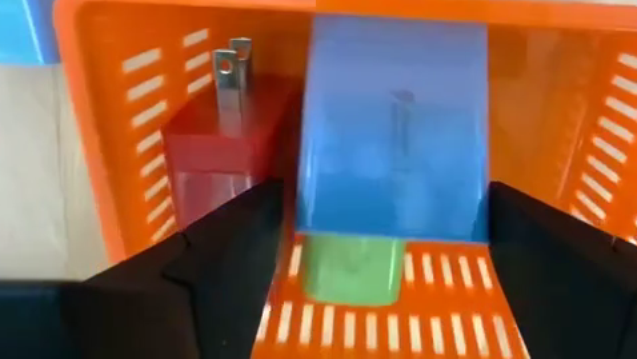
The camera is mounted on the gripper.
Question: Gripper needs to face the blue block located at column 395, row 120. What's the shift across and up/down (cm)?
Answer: Right by 0.2 cm, up by 2.4 cm.

